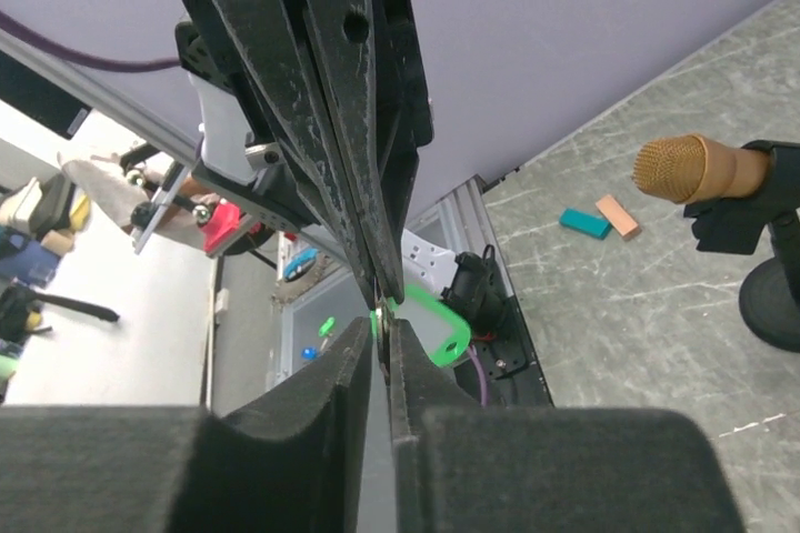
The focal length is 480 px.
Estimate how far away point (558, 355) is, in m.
0.643
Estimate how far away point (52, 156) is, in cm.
281.1
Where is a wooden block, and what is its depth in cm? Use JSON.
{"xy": [610, 208], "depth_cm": 68.0}
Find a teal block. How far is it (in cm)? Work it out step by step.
Pixel: (578, 221)
Edge pixels: (561, 214), (609, 231)
Size in the image = sqrt((609 - 561)^2 + (231 - 214)^2) = 51 px
Physical size ≈ 7.6 cm
Distance = focal length * physical size / size in the image = 480 * 7.6 / 51 = 71.5 cm
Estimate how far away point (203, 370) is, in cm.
285.1
